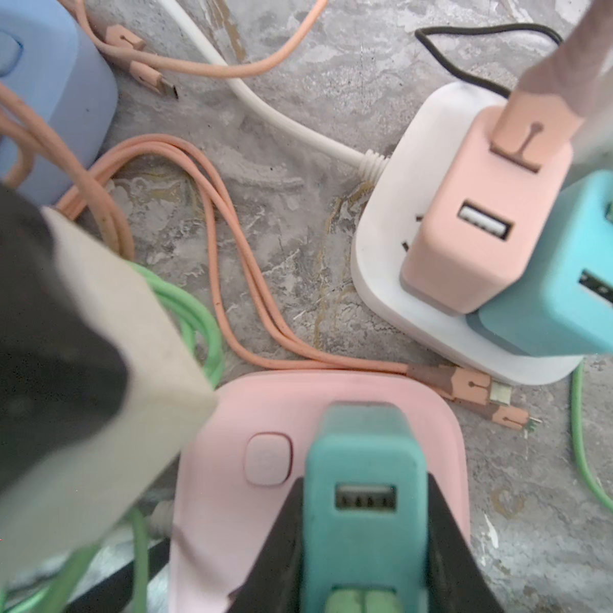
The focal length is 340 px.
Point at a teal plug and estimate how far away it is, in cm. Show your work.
Pixel: (363, 456)
Edge pixels: (304, 509), (427, 509)
Apparent size = 427 - 304 = 123 px
Actual size ~ 2.5 cm
Depth = focal length * actual size / apparent size = 340 * 2.5 / 123 = 6.9 cm
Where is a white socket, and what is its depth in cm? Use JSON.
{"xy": [395, 175], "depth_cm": 13.0}
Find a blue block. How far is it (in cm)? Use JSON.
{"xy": [44, 79], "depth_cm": 12.4}
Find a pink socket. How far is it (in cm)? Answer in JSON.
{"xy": [236, 424], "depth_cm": 11.8}
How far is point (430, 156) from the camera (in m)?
0.132
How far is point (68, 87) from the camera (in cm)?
12.6
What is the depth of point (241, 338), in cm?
14.7
